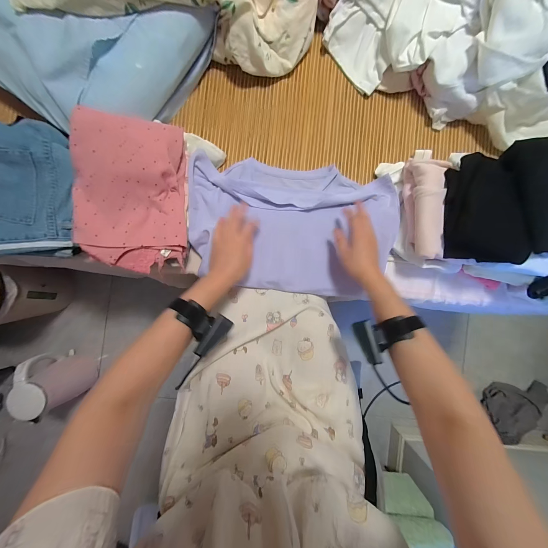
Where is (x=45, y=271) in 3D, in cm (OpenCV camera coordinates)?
(-77.9, -1.0, 78.5)

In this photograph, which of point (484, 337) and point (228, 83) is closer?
point (228, 83)

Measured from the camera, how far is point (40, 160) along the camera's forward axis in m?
0.43

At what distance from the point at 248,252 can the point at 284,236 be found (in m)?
0.10

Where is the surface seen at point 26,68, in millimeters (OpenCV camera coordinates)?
(-439, -365, 409)

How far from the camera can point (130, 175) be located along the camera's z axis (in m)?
0.41

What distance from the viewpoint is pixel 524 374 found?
1.10 metres

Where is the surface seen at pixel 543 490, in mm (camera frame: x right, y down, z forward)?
(1360, 1091, 1162)

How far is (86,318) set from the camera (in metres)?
0.97

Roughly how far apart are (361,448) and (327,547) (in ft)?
0.83

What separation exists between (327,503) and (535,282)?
1.783 feet

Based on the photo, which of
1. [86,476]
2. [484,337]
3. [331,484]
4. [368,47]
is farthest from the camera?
[484,337]

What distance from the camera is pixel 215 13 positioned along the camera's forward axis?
0.46 metres

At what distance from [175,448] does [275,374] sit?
8.95 inches

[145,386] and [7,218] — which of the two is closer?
[145,386]

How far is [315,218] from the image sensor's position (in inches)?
19.98

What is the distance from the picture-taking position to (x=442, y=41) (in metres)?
0.48

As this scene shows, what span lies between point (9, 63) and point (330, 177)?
0.63 m

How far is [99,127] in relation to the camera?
385 millimetres

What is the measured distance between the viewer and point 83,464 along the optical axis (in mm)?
232

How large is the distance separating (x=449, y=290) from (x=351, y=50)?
1.982ft

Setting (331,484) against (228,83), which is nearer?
(331,484)

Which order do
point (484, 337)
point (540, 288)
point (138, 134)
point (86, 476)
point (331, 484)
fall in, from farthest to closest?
point (484, 337) > point (540, 288) > point (138, 134) > point (331, 484) > point (86, 476)
